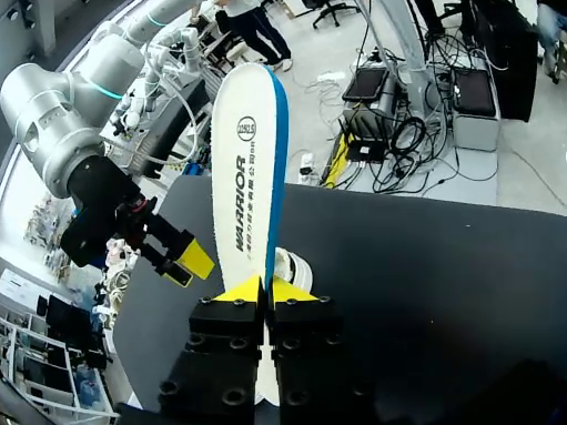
### Need the farther of the spot at (85, 269) and the spot at (457, 216) from the camera.
(A) the spot at (85, 269)
(B) the spot at (457, 216)
(A) the spot at (85, 269)

### From the camera, how far is the insole near (249, 175)?
(A) 5.5 cm
(B) 7.7 cm
(C) 3.9 cm
(D) 10.9 cm
(D) 10.9 cm

### How far is it from the insole near (249, 175) over to the spot at (325, 250)?
(A) 13.9 cm
(B) 24.6 cm
(B) 24.6 cm

### How far back from the lens is the shoe near (293, 264)?
(A) 65.3 cm
(B) 31.0 cm
(C) 7.0 cm
(D) 14.7 cm
(B) 31.0 cm

### How far is the spot at (325, 250) from me, looking through this camera?
(A) 218.4 cm
(B) 62.1 cm
(C) 116.4 cm
(D) 33.1 cm
(D) 33.1 cm

### What distance is the spot at (270, 282) from the camera at?
(A) 11.5 cm
(B) 109.4 cm
(C) 24.4 cm
(D) 51.7 cm
(A) 11.5 cm

### what is distance of the spot at (122, 350) to the camera
(A) 27.3 cm
(B) 105.2 cm
(C) 53.5 cm
(C) 53.5 cm

